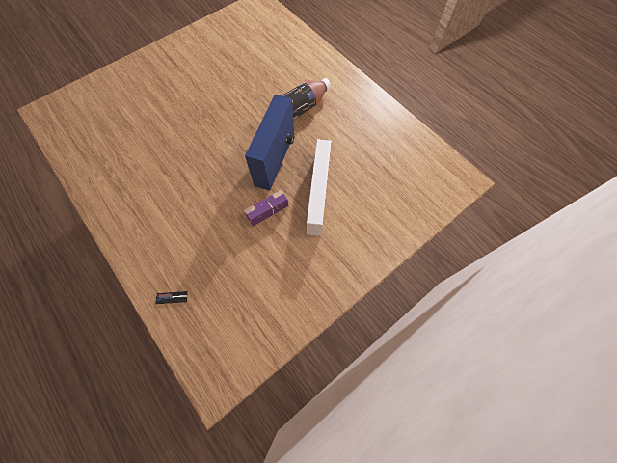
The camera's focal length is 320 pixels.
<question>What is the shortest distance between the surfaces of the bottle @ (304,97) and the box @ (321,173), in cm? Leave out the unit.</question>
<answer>11.2</answer>
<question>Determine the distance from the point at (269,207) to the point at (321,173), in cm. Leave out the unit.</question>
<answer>13.6</answer>
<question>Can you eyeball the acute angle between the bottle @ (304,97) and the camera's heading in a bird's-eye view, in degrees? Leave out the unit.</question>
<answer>52</answer>
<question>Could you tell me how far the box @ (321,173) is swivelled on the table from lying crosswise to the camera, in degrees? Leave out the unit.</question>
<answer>84</answer>
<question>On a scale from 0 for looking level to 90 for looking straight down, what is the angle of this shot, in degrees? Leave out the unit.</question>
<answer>68</answer>
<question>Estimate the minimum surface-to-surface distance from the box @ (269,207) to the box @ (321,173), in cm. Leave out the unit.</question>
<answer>5.0</answer>
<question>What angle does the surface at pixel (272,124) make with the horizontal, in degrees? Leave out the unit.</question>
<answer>0</answer>
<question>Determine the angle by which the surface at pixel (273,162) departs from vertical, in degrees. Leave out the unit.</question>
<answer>0</answer>
